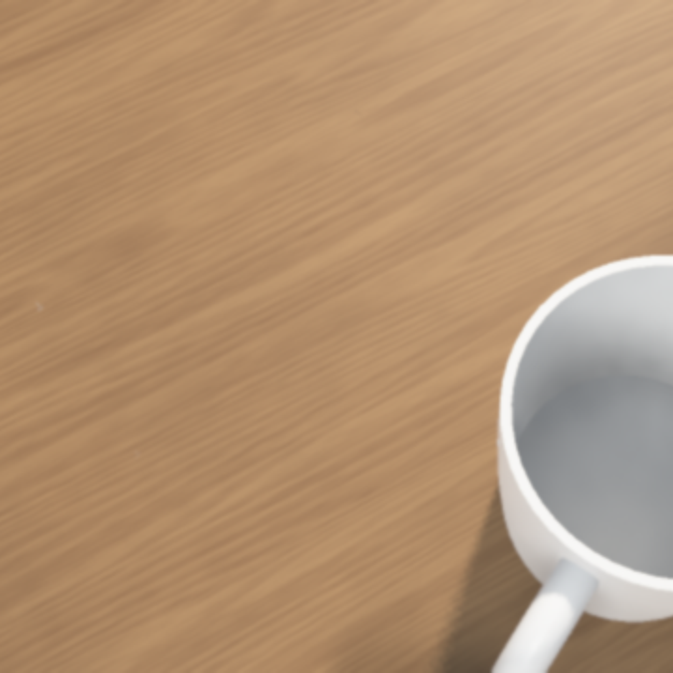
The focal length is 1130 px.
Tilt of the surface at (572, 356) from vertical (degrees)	4°
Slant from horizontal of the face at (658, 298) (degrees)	88°
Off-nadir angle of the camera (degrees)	23°
